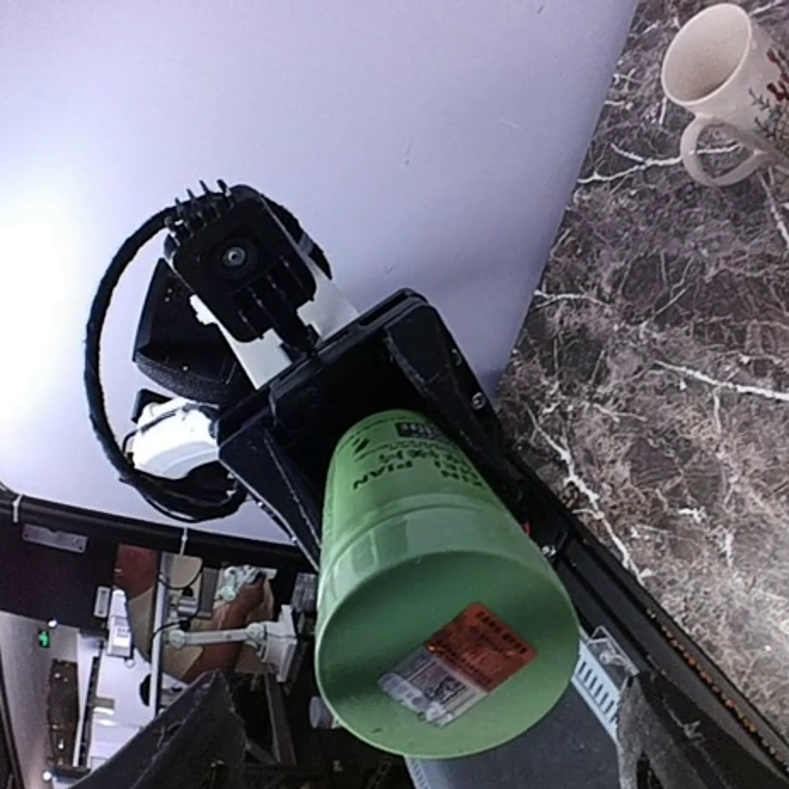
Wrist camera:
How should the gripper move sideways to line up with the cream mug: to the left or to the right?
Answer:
right
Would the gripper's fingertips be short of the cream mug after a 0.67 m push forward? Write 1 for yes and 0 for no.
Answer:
0
